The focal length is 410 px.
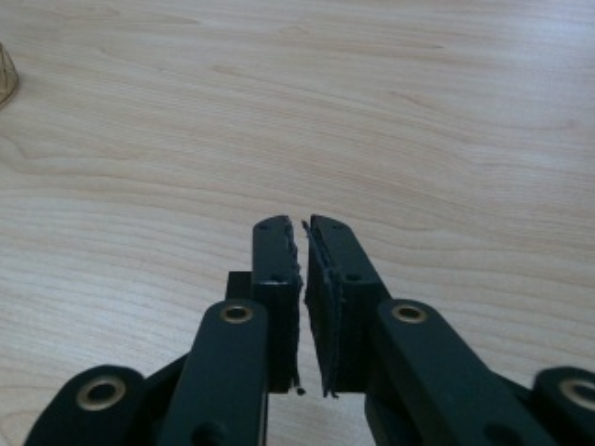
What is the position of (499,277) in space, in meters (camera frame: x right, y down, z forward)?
(0.083, 0.023, 0.175)

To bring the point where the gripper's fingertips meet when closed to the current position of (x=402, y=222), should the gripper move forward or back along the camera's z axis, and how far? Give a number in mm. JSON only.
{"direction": "forward", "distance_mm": 79}

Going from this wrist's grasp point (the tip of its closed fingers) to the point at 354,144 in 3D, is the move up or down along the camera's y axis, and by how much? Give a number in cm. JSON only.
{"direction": "up", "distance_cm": 4.9}

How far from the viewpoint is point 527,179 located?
207 mm

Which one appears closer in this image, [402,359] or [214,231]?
[402,359]

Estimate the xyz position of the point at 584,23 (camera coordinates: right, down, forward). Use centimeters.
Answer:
(19.5, -13.6, 29.2)

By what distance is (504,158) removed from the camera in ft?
0.707

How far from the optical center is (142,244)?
183 mm

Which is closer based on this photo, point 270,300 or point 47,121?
point 270,300

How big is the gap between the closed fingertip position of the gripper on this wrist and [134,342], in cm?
8.7

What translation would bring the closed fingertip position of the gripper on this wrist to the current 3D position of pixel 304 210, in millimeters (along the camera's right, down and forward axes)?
(4, -12, 82)

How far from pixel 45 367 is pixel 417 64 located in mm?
263

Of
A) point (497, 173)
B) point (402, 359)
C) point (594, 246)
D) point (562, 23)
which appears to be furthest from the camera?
point (562, 23)

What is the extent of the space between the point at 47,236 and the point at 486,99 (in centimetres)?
25.0

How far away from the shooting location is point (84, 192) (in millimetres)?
201

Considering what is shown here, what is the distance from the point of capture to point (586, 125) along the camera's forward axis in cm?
23.0

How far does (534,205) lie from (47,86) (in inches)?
11.63

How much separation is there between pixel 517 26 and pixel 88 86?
0.967 ft

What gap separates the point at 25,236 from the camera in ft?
0.606

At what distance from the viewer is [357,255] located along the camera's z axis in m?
0.089

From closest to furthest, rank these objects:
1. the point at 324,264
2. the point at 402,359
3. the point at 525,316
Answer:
the point at 402,359, the point at 324,264, the point at 525,316

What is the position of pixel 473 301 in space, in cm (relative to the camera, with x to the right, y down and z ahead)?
(7.0, 3.2, 16.8)

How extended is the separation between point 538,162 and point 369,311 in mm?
178

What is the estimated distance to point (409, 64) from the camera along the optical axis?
26.5 cm

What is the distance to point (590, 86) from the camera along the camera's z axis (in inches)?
9.86

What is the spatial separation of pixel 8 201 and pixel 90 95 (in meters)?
0.090

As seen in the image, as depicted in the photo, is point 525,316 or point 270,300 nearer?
point 270,300
